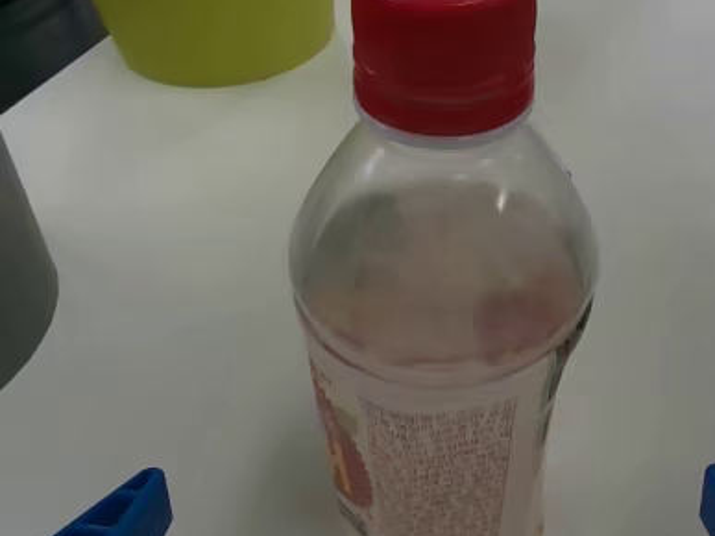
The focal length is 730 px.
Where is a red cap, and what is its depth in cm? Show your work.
Location: (448, 32)
Opposite edges: (353, 33), (533, 33)
Apparent size = 533 - 353 = 180 px
Physical size: about 2.9 cm
Depth = focal length * physical size / apparent size = 730 * 2.9 / 180 = 11.8 cm
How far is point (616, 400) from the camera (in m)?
0.31
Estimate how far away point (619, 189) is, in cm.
40.4
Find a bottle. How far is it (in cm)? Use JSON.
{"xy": [442, 283], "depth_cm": 13.6}
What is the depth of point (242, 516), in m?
0.27
